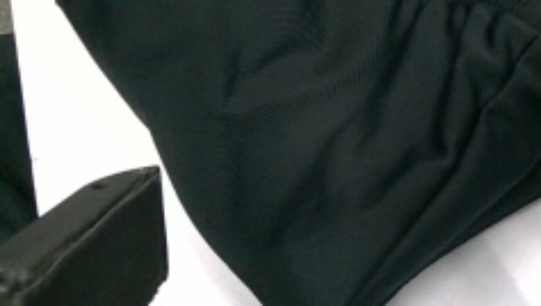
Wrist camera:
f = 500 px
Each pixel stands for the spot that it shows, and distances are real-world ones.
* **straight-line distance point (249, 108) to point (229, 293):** 6 centimeters.
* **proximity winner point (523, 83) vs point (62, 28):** Point (523, 83).
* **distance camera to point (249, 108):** 16 centimeters.
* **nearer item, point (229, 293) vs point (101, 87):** Point (229, 293).
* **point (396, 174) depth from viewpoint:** 12 centimeters.
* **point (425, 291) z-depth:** 13 centimeters.
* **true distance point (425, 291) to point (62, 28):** 19 centimeters.
